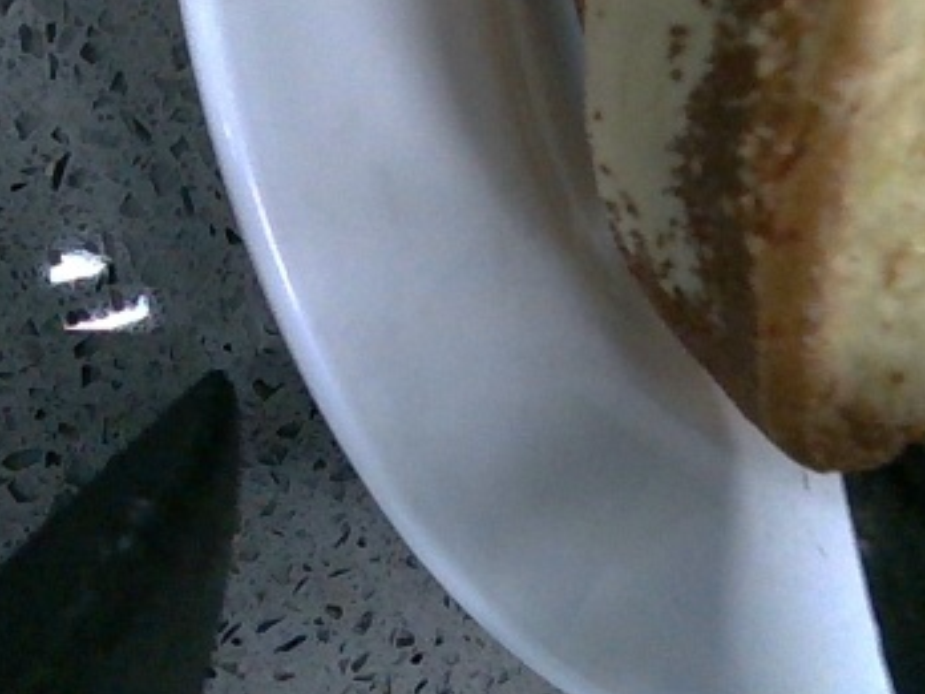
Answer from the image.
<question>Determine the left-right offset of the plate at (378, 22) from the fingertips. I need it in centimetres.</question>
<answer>Looks like 1.3 cm left.</answer>
